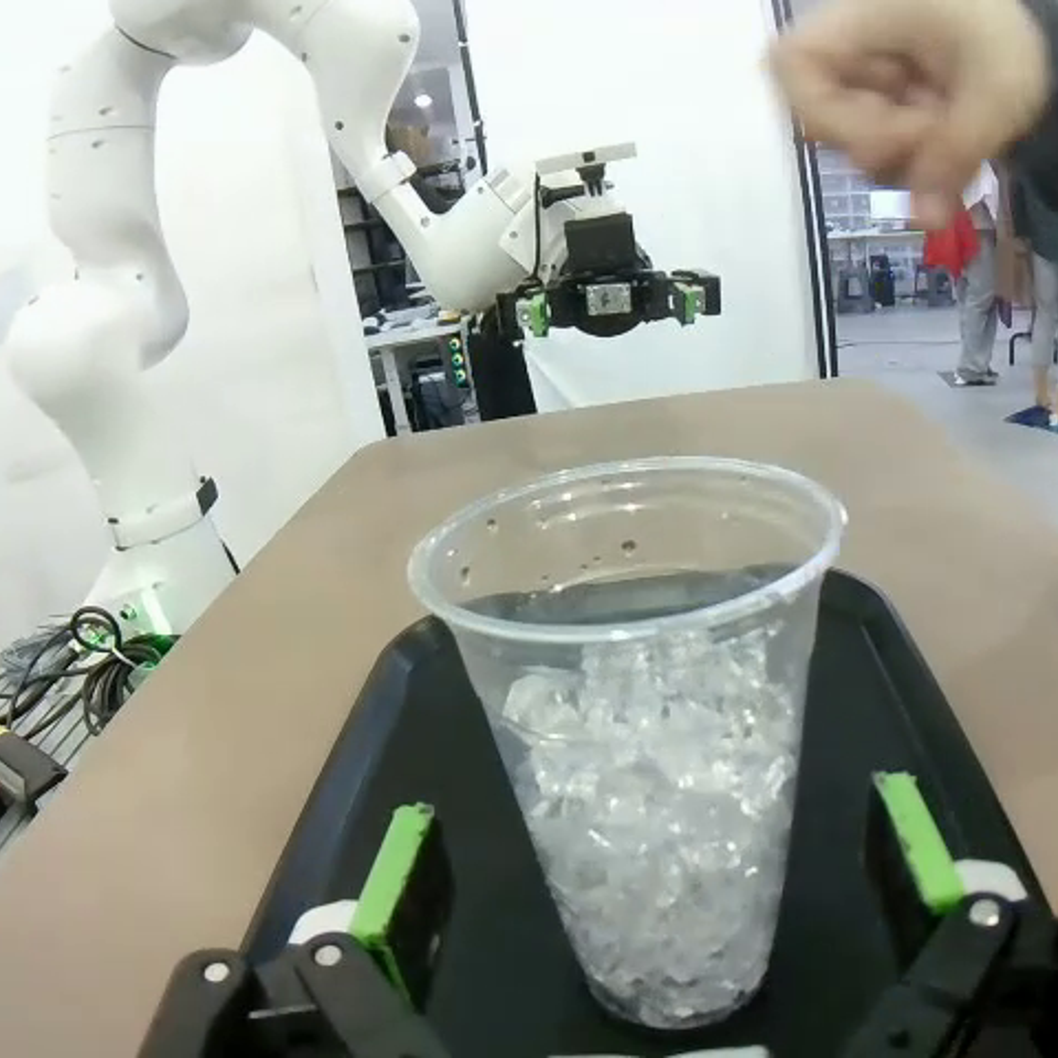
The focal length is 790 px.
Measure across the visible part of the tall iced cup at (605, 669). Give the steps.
True size ≈ 12.2 cm
Endpoints: (562, 922), (641, 461)
Apparent size = √((641 - 562)² + (922 - 461)²) = 468 px
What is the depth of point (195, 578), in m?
0.71
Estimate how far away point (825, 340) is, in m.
2.21
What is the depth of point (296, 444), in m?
1.67
